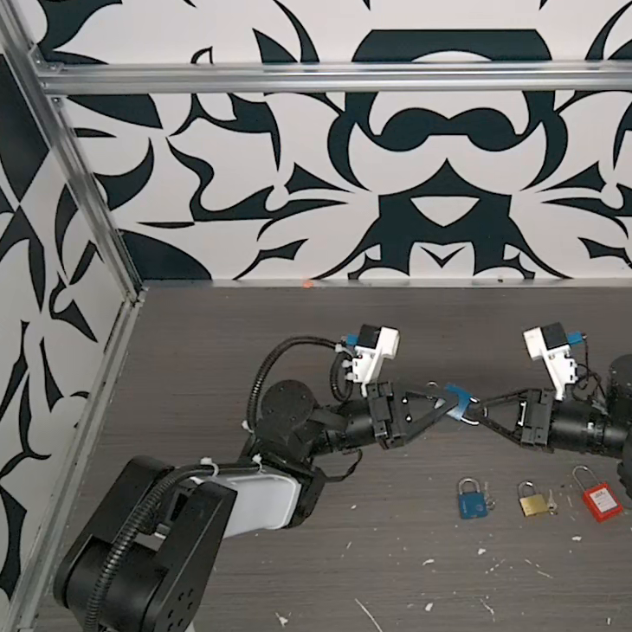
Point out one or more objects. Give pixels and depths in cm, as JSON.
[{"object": "blue padlock", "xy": [474, 504], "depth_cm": 95.0}, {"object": "brass padlock", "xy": [532, 502], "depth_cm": 96.5}]
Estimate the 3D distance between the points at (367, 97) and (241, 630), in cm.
77.6
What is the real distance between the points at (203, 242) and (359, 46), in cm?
47.4
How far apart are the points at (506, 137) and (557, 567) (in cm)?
66.5
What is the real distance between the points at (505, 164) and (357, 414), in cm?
55.6
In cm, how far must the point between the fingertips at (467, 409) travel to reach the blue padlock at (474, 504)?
23.1
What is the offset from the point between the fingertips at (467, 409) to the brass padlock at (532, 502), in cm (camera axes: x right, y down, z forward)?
11.0, 15.2, 18.8
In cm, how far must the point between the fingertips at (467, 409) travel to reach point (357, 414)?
13.1
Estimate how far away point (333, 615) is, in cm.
86.3
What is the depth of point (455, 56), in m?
0.945
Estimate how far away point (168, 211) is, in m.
1.150
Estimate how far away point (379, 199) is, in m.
1.151
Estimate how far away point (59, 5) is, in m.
0.889
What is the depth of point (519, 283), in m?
1.280
